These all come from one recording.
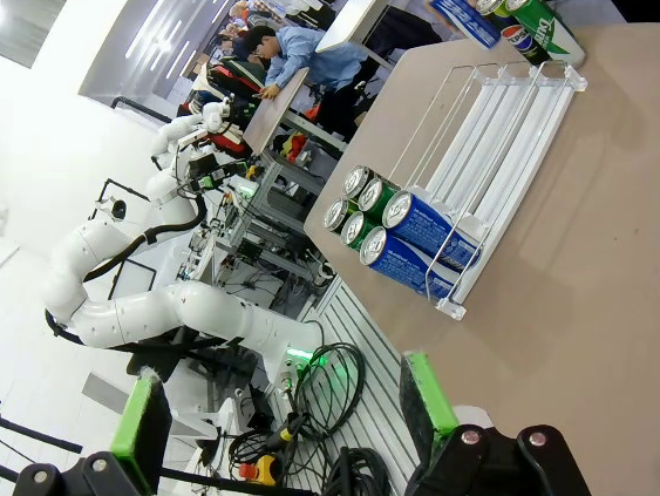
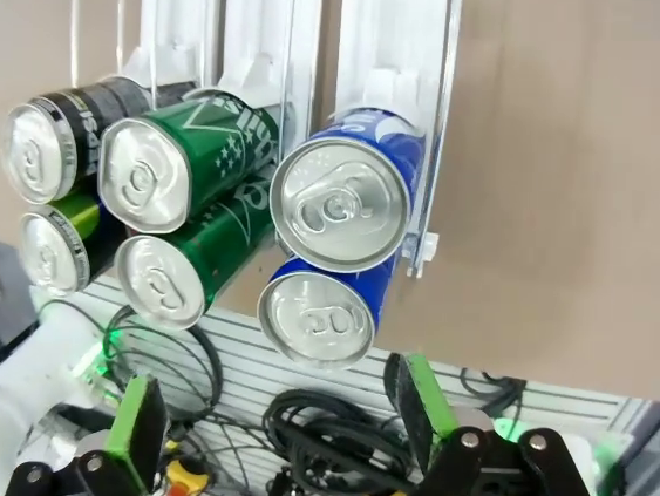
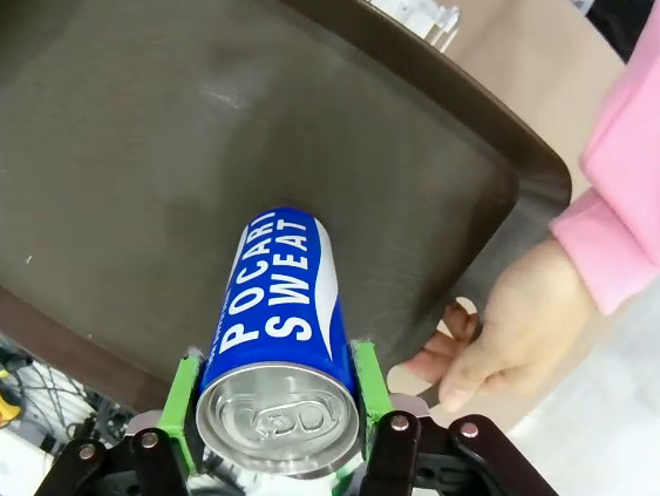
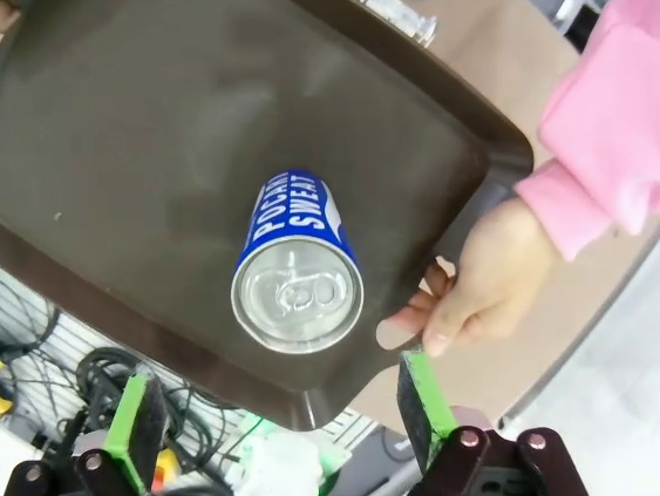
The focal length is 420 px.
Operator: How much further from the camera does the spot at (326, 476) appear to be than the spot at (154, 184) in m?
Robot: 0.556 m
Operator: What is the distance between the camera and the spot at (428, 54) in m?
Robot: 0.230 m
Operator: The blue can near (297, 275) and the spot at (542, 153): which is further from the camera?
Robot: the spot at (542, 153)
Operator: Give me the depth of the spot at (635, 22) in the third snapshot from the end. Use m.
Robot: 0.195 m
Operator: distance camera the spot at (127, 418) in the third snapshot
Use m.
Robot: 0.715 m
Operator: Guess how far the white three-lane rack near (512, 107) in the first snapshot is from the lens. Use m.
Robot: 0.605 m
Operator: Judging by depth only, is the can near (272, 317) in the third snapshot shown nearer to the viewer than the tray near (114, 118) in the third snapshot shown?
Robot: yes
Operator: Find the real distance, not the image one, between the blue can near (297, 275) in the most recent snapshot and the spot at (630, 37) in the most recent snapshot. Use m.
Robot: 0.228 m
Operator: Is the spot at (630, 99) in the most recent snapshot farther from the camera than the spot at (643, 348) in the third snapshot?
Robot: no
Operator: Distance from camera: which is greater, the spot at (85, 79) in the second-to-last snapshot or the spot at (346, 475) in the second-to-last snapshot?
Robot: the spot at (346, 475) in the second-to-last snapshot
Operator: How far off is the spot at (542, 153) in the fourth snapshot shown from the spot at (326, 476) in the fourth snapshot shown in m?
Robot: 0.752 m
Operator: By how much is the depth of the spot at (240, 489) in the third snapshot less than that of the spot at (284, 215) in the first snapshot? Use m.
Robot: 2.118 m
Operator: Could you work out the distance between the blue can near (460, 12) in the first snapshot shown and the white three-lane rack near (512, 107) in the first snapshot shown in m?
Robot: 0.176 m
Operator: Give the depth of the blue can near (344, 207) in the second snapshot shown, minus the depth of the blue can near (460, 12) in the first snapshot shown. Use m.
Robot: -0.443 m
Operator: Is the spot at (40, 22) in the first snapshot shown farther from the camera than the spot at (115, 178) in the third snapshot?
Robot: yes
